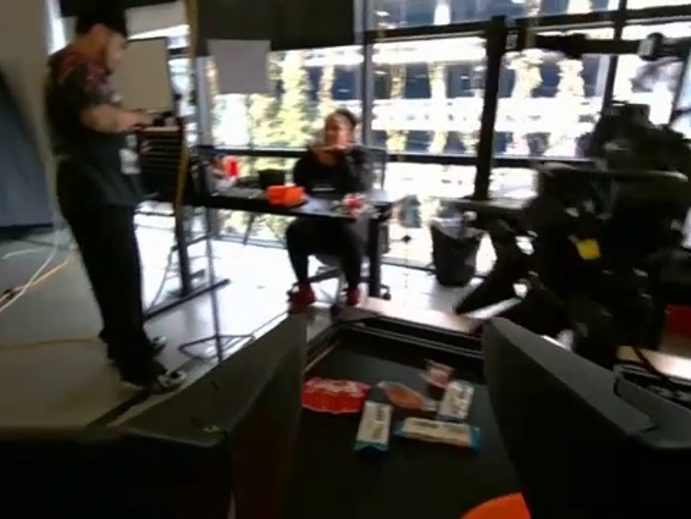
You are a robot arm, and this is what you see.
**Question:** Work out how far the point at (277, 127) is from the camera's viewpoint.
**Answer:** Looks like 364.4 centimeters.

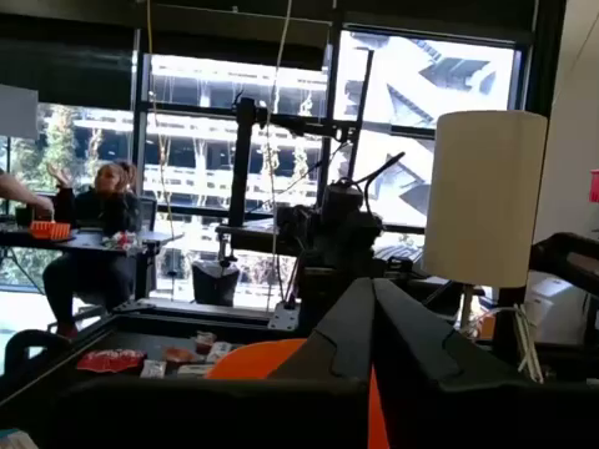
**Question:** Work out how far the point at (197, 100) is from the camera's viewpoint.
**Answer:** Looks like 333.2 centimeters.

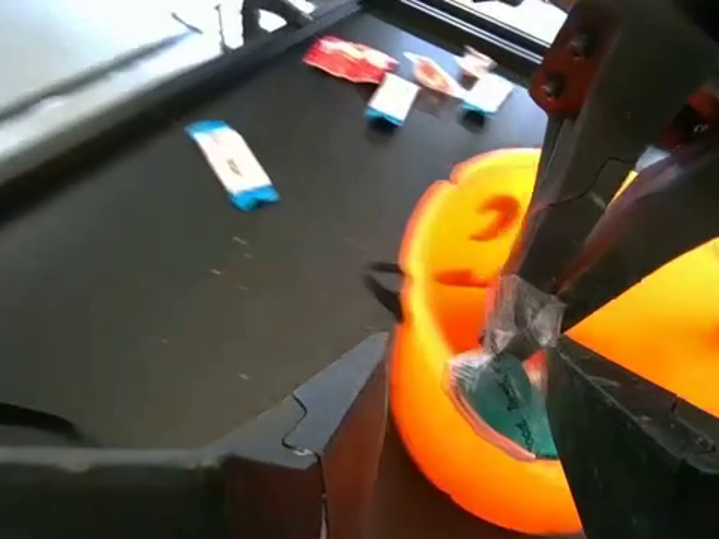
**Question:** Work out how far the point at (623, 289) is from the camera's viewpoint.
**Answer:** Looks like 10.5 centimeters.

